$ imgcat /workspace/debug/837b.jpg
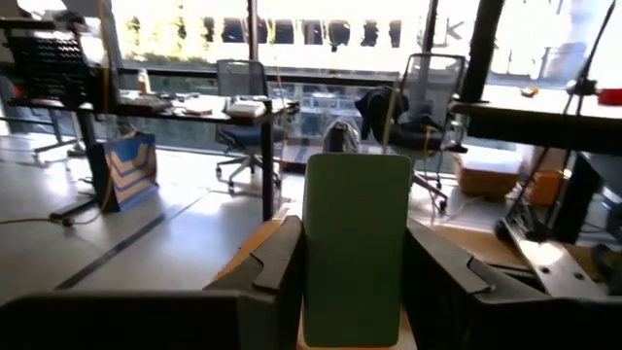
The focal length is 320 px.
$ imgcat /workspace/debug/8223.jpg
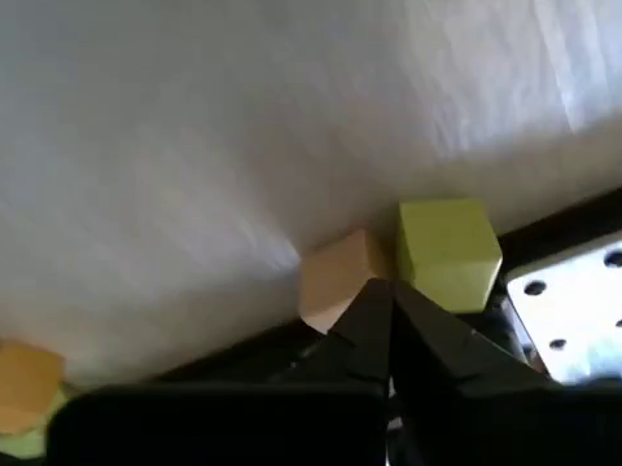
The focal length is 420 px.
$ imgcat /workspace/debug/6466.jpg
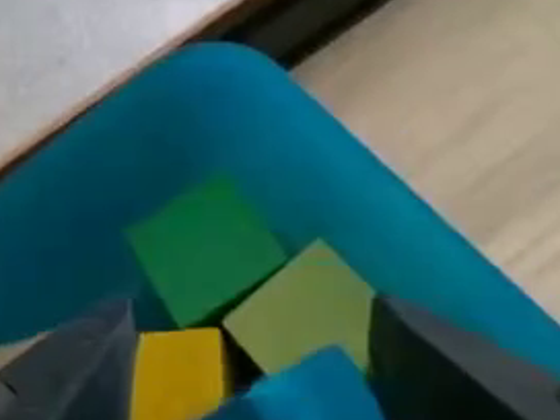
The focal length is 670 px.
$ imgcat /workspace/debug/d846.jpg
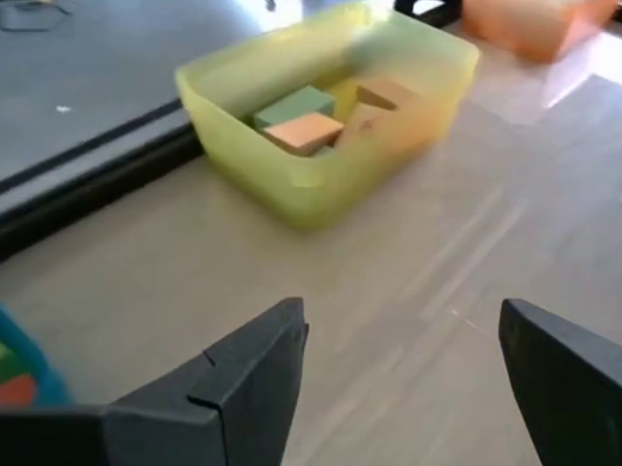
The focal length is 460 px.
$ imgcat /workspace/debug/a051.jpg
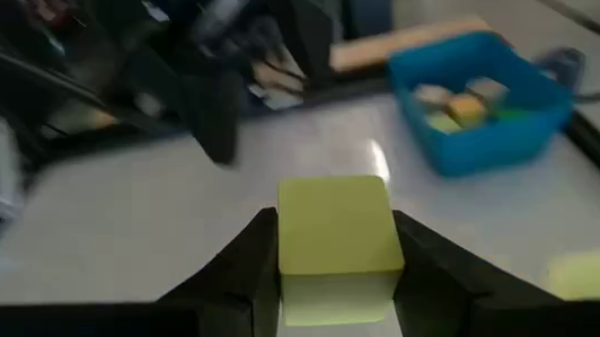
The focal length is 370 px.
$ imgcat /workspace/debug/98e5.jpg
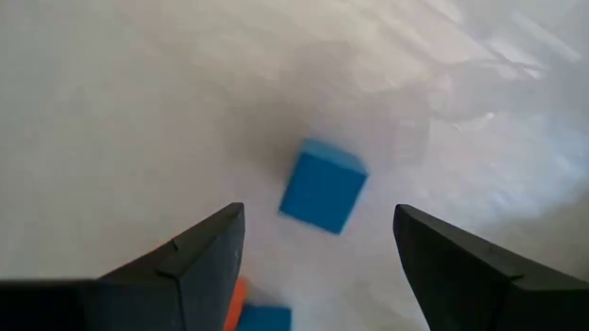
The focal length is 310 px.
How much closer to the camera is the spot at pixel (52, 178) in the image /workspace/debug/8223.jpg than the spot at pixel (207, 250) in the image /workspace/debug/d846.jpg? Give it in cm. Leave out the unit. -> 14
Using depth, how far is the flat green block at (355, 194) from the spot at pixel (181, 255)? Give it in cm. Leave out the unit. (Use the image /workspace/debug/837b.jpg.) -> 191
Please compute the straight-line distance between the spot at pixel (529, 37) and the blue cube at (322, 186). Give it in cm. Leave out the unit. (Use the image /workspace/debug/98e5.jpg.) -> 11
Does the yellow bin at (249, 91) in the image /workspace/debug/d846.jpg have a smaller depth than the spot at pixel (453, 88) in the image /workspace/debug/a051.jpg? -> Yes
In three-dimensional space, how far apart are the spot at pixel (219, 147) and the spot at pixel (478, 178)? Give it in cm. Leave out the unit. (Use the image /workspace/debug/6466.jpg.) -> 8
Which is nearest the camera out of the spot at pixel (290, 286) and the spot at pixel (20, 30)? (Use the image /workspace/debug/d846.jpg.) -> spot at pixel (290, 286)
